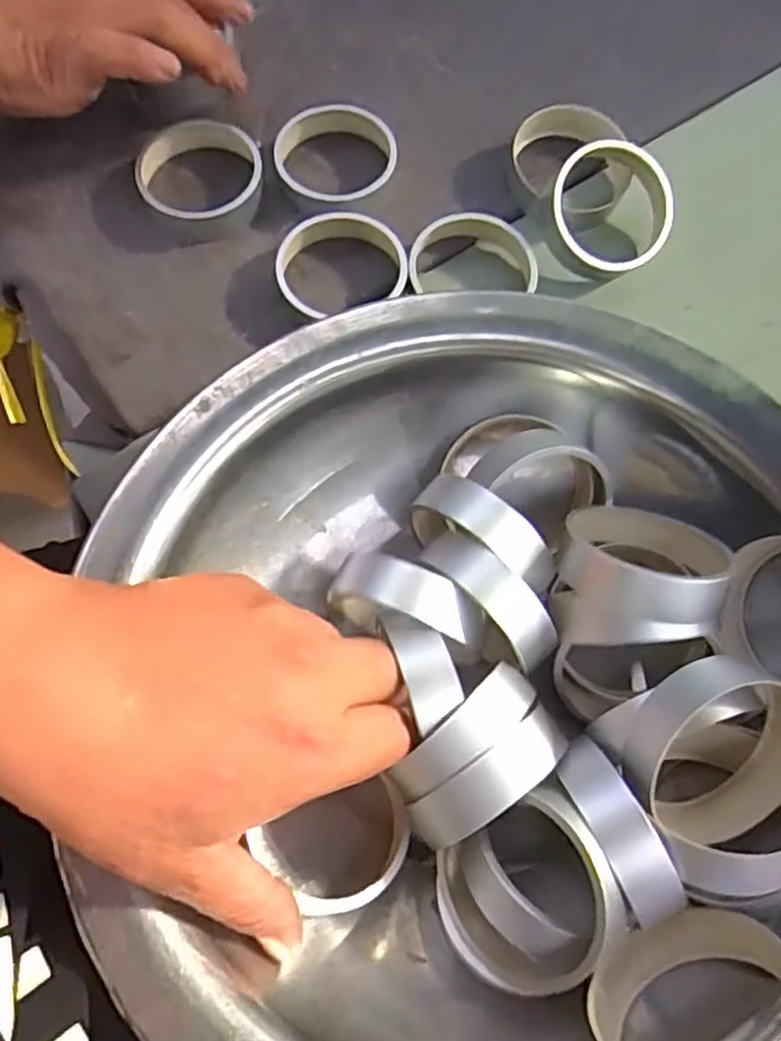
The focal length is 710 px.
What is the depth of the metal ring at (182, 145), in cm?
38.4
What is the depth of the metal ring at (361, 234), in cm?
36.2
